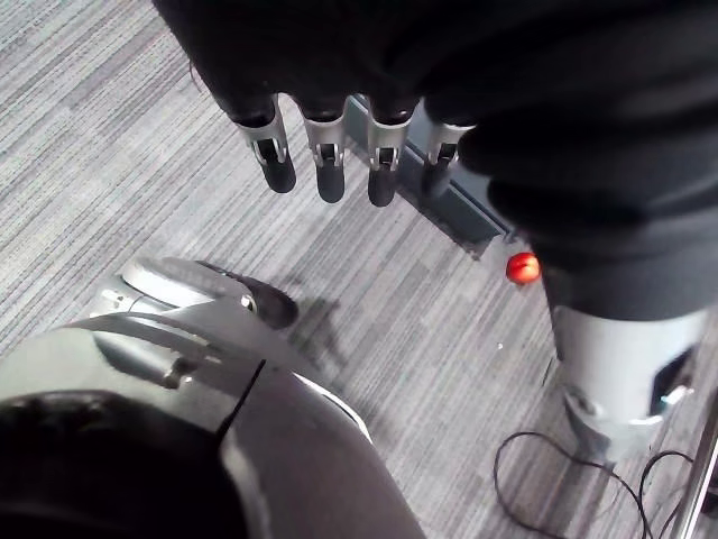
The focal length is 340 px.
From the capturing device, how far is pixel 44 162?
1.651 feet

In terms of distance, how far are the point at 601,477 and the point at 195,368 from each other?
32.34 inches

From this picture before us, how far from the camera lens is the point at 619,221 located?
0.062 meters

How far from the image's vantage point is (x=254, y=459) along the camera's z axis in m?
0.120

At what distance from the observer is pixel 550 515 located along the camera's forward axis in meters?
0.632

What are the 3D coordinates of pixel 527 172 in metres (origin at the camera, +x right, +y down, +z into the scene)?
(0.030, -0.020, 0.065)

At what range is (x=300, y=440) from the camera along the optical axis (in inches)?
5.41

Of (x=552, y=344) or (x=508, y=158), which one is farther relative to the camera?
(x=552, y=344)

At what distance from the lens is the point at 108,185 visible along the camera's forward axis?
52.3 cm

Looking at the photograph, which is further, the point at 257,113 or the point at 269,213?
the point at 269,213

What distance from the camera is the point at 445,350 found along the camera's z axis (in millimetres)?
623

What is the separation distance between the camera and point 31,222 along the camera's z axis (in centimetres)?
49.3

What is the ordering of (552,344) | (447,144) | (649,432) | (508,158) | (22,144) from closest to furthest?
(508,158) < (649,432) < (447,144) < (22,144) < (552,344)

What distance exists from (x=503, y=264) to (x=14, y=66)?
2.854ft

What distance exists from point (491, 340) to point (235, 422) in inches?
23.29

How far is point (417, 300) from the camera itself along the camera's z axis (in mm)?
623

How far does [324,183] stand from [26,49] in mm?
676

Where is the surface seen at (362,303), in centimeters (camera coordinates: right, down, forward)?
(-1.1, 4.3, 59.9)

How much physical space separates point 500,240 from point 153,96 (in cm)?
66.0

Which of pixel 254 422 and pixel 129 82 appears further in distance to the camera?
pixel 129 82

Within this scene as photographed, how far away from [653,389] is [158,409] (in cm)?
15.9

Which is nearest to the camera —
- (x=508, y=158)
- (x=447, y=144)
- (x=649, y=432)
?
(x=508, y=158)

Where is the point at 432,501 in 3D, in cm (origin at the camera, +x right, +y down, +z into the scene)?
(10.8, 38.1, 58.6)
